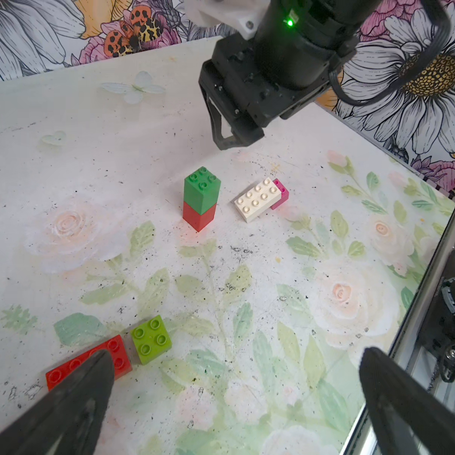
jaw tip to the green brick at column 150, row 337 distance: 0.19m
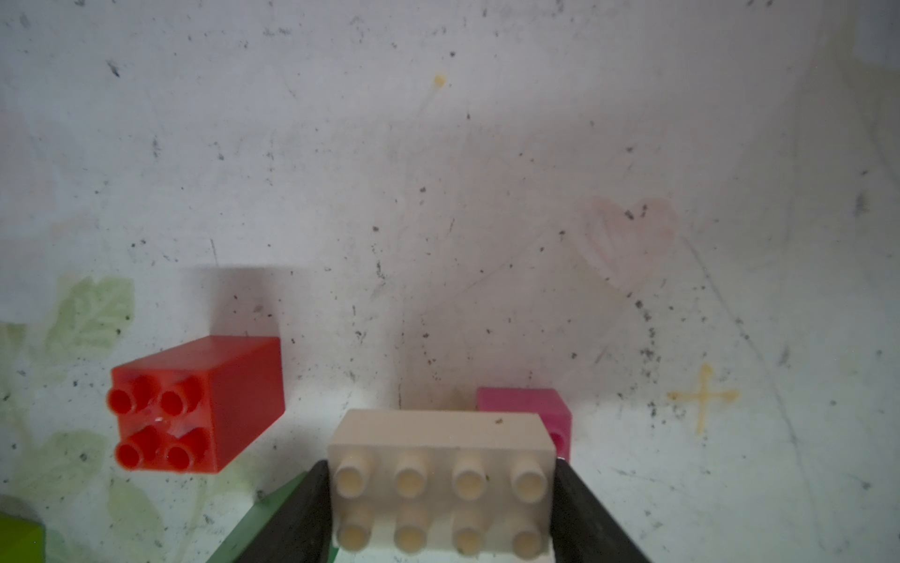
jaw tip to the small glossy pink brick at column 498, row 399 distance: 0.03m
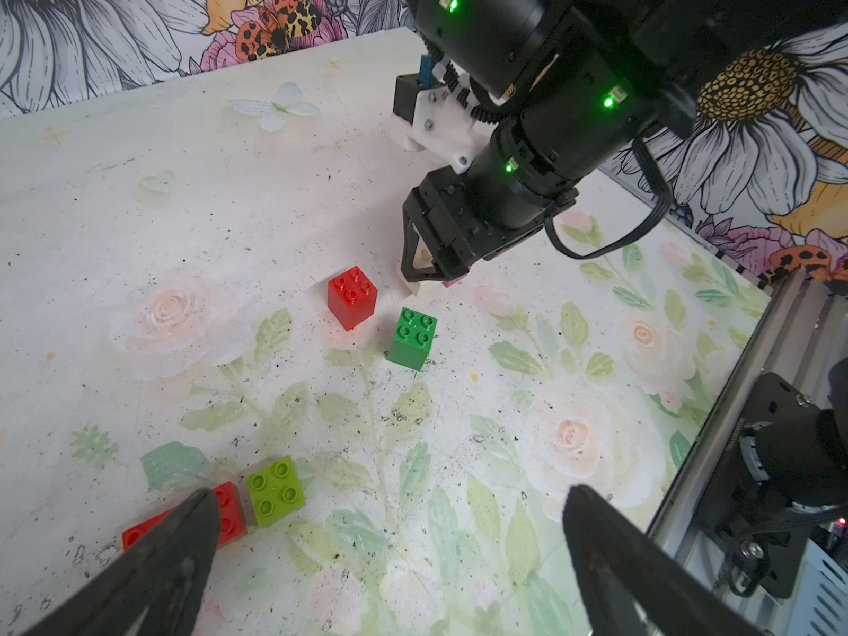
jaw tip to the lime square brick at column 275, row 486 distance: 0.17m
